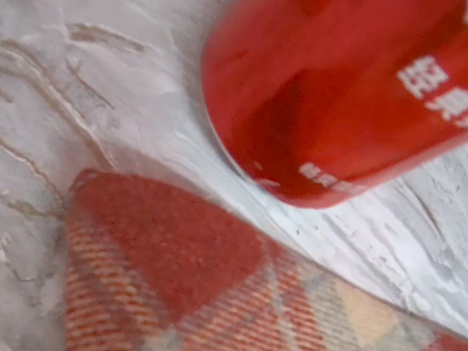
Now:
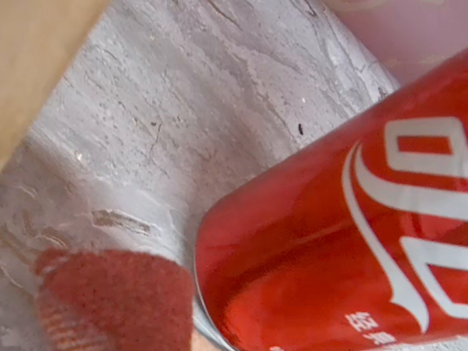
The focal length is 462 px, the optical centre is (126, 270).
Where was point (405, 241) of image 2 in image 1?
out of view
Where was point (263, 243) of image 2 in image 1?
[281, 13]
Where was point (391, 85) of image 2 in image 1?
out of view
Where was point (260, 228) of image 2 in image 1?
out of view
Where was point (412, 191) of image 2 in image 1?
out of view
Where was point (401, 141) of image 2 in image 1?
out of view
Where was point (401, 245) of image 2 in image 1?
out of view
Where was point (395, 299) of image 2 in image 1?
out of view
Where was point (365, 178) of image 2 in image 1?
out of view
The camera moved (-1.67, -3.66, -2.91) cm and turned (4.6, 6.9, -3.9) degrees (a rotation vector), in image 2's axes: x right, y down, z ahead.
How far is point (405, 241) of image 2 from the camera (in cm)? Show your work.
In image 1: out of view, so can't triangulate
Depth by eye: about 10.7 cm
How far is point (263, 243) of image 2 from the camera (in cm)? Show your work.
In image 1: (281, 13)
Lens distortion: small, but non-square pixels can throw off triangulation
Depth by eye: about 14.3 cm
